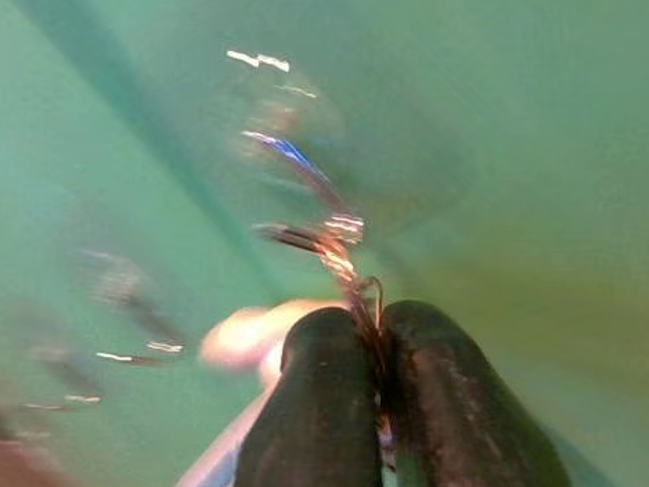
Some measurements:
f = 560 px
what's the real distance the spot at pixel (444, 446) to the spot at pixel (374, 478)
9 millimeters

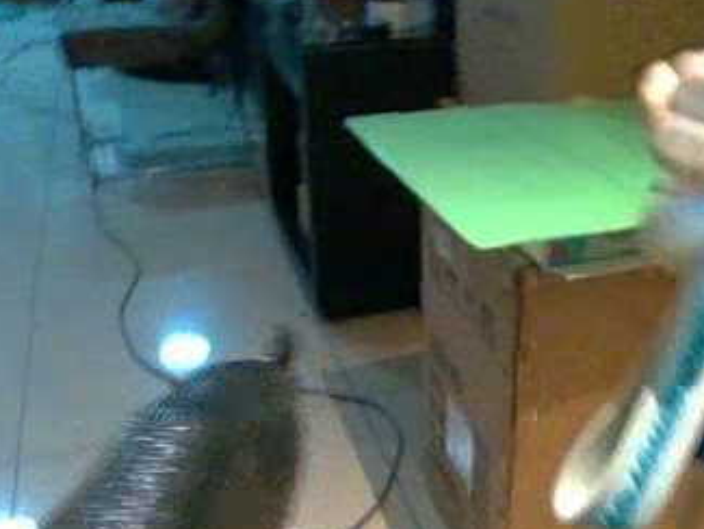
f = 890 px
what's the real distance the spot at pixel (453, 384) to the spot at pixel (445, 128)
302 millimeters

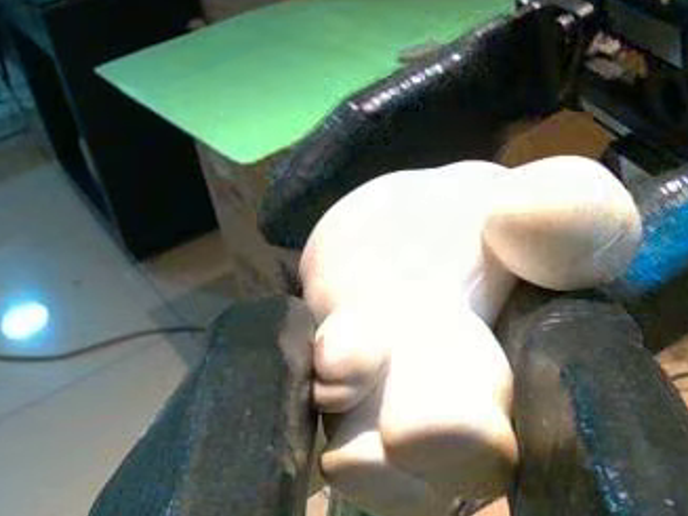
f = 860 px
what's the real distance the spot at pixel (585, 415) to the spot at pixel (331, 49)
882 millimeters

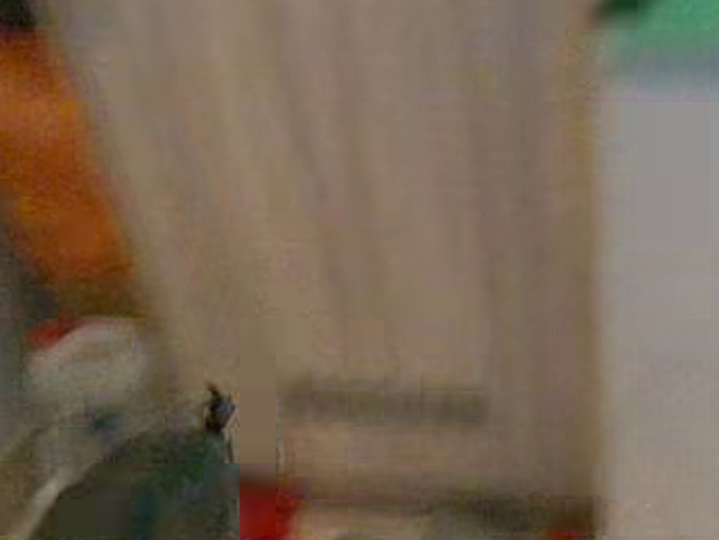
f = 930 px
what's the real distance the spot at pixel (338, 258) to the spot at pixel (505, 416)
249 millimeters

